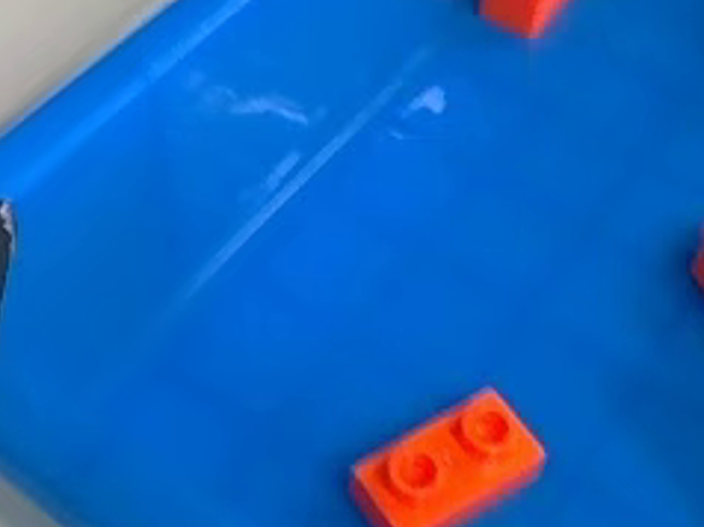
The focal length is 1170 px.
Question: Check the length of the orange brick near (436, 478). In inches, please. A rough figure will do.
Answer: 1

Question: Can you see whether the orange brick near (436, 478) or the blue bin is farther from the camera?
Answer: blue bin

